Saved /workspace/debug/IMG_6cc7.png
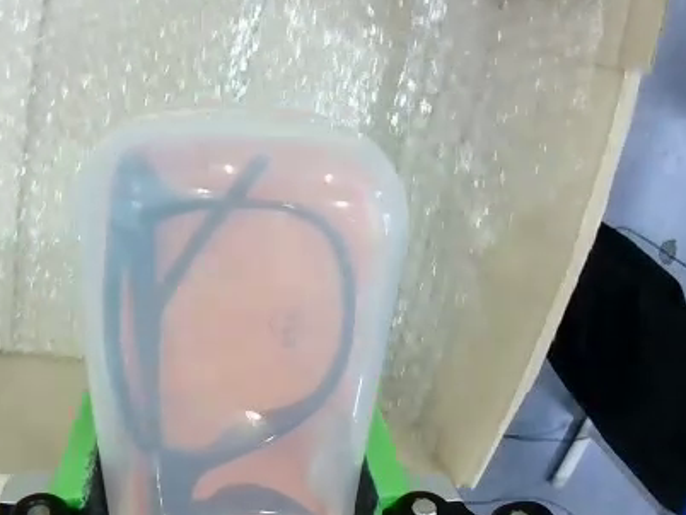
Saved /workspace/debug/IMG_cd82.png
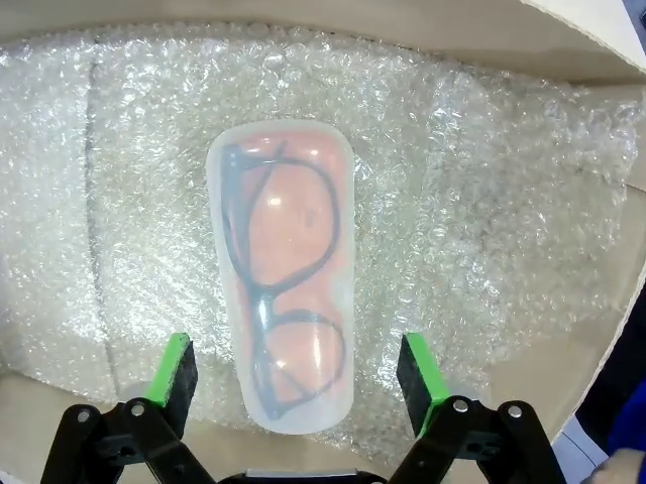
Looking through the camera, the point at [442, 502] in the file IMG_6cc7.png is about 11 centimeters away.
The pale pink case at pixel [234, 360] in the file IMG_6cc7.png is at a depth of 11 centimeters.
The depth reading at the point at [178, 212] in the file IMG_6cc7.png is 10 centimeters.
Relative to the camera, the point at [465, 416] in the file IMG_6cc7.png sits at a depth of 30 centimeters.
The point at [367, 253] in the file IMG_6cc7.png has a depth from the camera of 11 centimeters.
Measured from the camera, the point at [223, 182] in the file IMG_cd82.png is 15 centimeters away.
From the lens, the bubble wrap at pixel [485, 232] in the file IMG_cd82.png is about 15 centimeters away.
